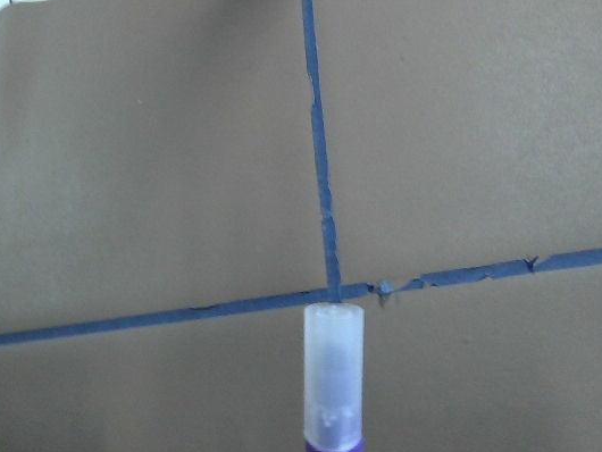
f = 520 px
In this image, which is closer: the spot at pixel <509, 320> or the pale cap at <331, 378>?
Closer: the pale cap at <331, 378>
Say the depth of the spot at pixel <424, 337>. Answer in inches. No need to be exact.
The spot at pixel <424, 337> sits about 13 in away.
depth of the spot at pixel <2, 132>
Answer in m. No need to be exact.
I'd estimate 0.54 m.
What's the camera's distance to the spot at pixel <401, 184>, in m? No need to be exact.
Close to 0.39 m.
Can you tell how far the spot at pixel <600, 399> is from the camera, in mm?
The camera is 297 mm from the spot at pixel <600, 399>.
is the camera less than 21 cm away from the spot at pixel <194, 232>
No
